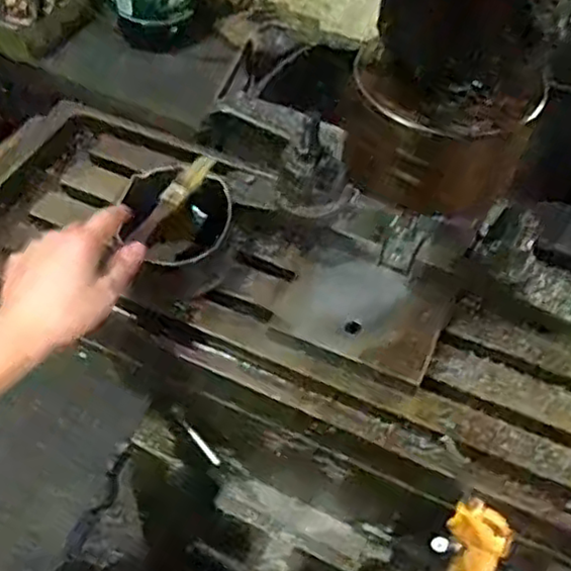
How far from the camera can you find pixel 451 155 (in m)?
0.50

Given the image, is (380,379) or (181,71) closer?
(380,379)

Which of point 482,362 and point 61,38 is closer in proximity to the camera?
point 482,362

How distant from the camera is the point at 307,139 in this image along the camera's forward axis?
57.0 cm

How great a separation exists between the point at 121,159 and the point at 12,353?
15.21 inches

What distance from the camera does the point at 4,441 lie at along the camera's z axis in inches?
55.33

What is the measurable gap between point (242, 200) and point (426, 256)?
0.17 metres

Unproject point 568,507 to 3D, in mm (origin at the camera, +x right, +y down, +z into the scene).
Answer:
(207, 164, 520)

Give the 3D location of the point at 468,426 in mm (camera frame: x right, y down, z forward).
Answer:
(139, 109, 537)

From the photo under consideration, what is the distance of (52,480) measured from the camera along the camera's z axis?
1453mm

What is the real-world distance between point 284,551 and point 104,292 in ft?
1.07

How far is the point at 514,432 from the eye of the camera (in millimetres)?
541

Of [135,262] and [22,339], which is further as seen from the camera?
[135,262]

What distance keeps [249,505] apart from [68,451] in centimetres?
93.4

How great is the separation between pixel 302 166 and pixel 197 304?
0.15 meters

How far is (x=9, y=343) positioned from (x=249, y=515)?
32.5cm

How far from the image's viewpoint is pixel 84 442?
1.48 metres

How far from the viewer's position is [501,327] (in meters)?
0.60

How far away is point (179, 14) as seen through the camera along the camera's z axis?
1.56 metres

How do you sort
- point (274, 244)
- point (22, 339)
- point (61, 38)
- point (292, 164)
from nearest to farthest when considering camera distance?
point (22, 339)
point (292, 164)
point (274, 244)
point (61, 38)

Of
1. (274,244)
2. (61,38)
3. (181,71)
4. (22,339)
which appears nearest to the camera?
(22,339)

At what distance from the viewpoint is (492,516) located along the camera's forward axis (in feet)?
1.67

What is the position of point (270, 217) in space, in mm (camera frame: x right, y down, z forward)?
(-15, -61, 634)
